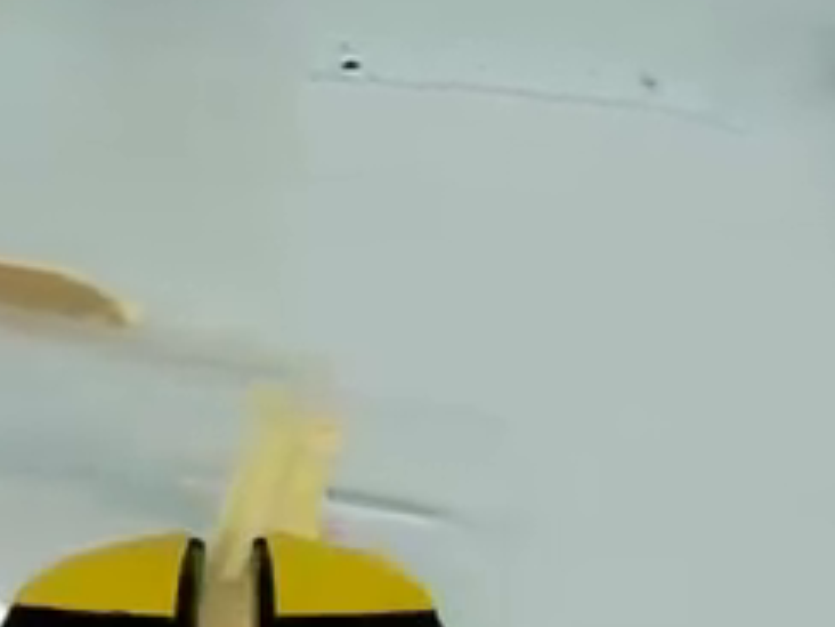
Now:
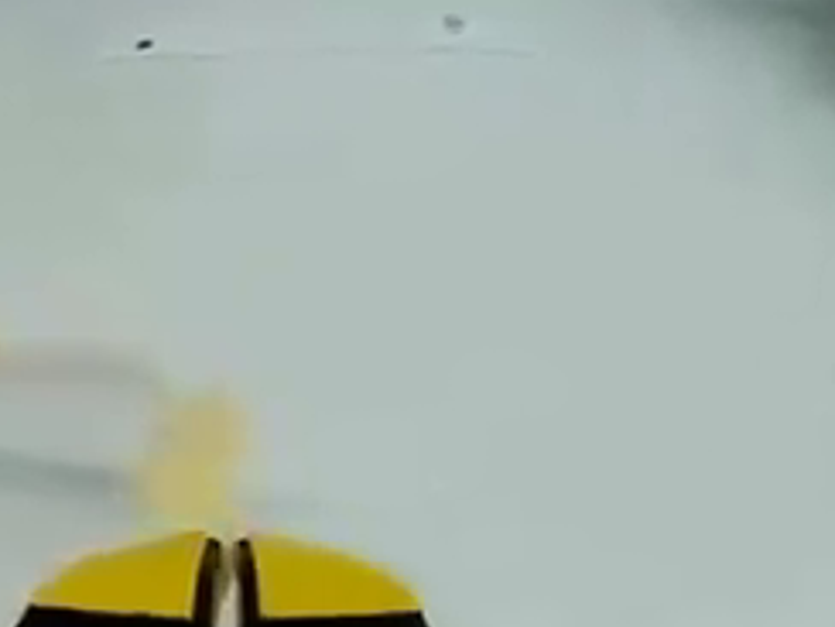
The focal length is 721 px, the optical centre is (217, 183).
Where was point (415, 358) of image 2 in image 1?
[622, 403]
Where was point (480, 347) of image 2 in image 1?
[679, 399]
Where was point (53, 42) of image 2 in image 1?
[238, 51]
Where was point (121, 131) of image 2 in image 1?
[323, 150]
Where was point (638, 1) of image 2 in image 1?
[800, 77]
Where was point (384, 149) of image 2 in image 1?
[584, 198]
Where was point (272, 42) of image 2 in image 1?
[465, 78]
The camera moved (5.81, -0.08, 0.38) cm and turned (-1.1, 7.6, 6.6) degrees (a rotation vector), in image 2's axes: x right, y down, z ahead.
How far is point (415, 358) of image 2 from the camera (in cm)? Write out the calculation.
Same point in image 1: (622, 403)
Lens distortion: too large to triangulate
Depth by eye ≈ 25.0 cm
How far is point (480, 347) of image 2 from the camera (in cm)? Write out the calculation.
Same point in image 1: (679, 399)
Lens distortion: too large to triangulate
Depth by eye ≈ 24.7 cm
